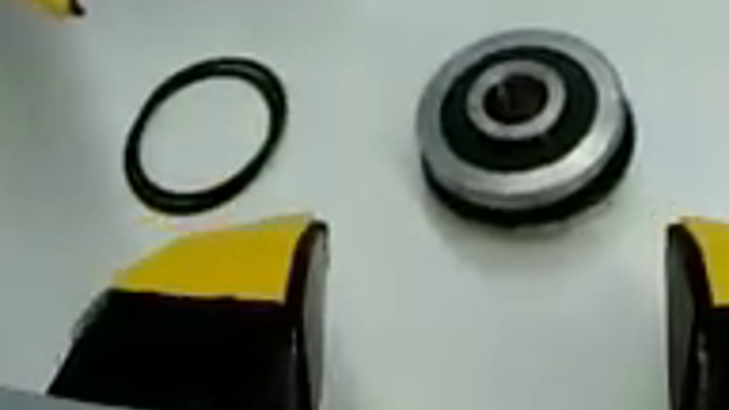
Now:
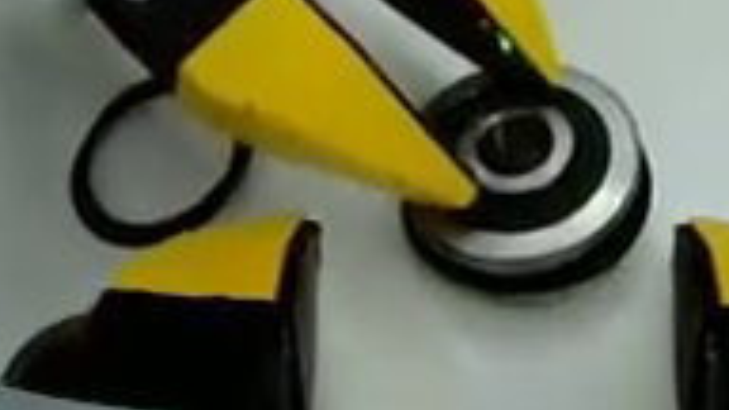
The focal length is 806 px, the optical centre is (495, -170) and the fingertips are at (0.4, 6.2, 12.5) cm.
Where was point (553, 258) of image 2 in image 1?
[550, 194]
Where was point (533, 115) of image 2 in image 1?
[530, 74]
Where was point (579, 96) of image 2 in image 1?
[570, 57]
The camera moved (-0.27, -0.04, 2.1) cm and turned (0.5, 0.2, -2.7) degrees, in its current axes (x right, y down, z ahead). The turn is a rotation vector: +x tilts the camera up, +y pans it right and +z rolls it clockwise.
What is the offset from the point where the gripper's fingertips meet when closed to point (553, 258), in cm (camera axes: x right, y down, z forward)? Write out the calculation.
Same point in image 1: (550, 194)
Lens distortion: too large to triangulate
Estimated depth ≈ 11.4 cm
Right of the camera ≈ 0.9 cm
Down from the camera ≈ 6.7 cm
Offset = (right, down, depth) − fingertips = (0.9, 6.7, 11.4) − (0.4, 6.2, 12.5) = (0.5, 0.5, -1.1) cm
Between the fingers? yes
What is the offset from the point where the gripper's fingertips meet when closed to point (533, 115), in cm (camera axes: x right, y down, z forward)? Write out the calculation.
Same point in image 1: (530, 74)
Lens distortion: too large to triangulate
Estimated depth ≈ 13.2 cm
Right of the camera ≈ 0.6 cm
Down from the camera ≈ 4.9 cm
Offset = (right, down, depth) − fingertips = (0.6, 4.9, 13.2) − (0.4, 6.2, 12.5) = (0.2, -1.3, 0.7) cm
Between the fingers? maybe
